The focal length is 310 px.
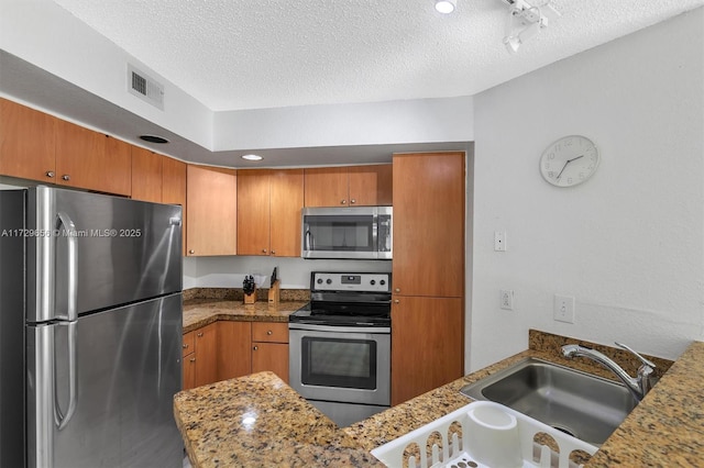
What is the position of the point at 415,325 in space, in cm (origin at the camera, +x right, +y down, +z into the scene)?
(46, 67, 228)

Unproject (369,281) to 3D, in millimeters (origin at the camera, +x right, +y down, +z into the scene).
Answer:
(149, 418, 2732)

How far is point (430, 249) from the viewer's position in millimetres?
2260

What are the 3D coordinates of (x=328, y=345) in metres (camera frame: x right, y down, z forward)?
(-0.18, 0.84, 2.36)

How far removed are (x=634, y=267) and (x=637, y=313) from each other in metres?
0.20

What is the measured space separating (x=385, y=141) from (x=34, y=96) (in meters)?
1.82

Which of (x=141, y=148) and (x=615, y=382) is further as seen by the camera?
(x=141, y=148)

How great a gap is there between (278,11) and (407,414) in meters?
1.58

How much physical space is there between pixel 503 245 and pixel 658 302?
68 centimetres

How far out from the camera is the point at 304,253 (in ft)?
8.61

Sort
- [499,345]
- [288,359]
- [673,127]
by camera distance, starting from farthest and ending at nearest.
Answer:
1. [288,359]
2. [499,345]
3. [673,127]

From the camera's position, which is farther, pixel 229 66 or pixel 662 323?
pixel 229 66

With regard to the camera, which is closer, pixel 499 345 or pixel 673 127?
pixel 673 127

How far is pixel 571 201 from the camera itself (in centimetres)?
153

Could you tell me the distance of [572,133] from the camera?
1534mm

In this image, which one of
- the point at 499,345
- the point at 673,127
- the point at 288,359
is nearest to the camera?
the point at 673,127

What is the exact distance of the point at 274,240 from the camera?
2770 mm

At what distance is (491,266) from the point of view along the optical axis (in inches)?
73.2

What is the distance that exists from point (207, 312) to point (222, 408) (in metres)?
2.11

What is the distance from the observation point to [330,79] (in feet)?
6.03

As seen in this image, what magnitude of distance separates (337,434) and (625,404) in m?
1.35

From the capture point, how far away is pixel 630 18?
127cm

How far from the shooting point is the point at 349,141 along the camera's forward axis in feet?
7.10
